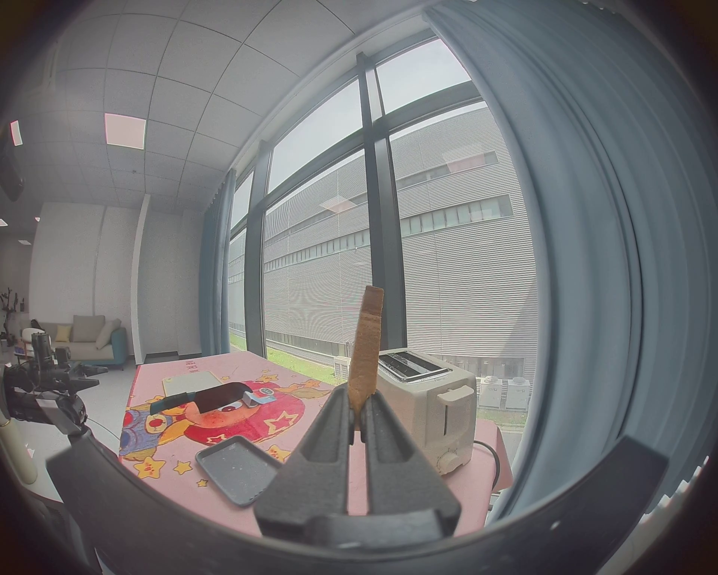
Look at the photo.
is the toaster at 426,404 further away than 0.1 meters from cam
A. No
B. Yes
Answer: B.
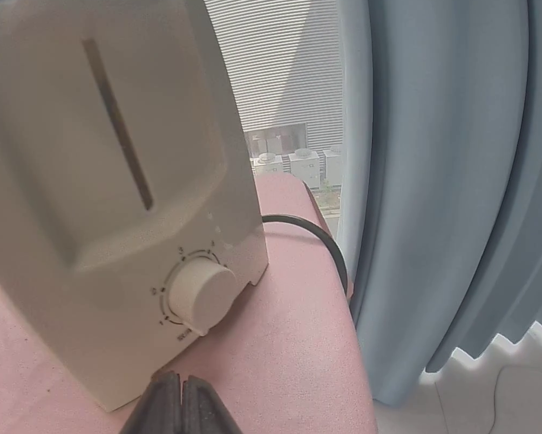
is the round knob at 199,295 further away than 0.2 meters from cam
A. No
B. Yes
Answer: A.
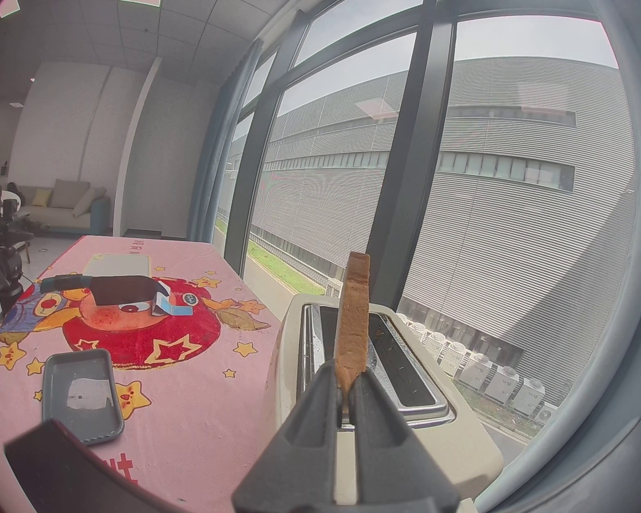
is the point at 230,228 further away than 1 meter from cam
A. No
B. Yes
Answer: B.
